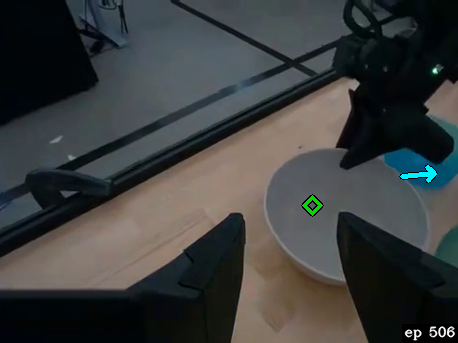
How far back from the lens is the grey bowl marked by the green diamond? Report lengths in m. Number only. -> 0.386
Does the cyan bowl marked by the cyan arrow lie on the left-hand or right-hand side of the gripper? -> right
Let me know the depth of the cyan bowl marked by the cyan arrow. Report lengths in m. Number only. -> 0.425
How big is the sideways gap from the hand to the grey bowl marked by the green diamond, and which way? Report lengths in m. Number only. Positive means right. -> 0.048
